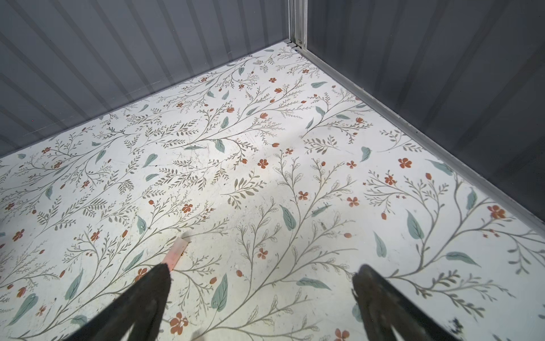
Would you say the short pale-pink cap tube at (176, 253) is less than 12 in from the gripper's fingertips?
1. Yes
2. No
1
